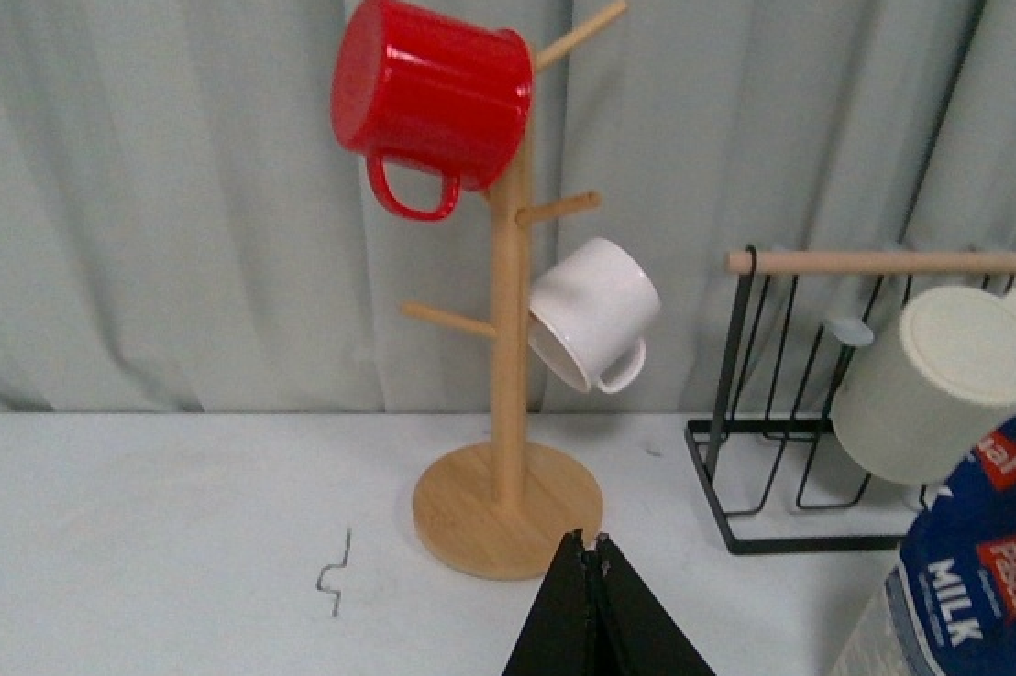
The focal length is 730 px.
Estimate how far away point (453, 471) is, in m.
0.506
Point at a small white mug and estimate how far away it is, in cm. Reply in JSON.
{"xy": [956, 365], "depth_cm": 36.8}
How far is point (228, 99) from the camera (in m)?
0.414
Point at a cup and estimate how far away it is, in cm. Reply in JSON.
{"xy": [430, 88], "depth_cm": 29.8}
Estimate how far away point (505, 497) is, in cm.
47.1
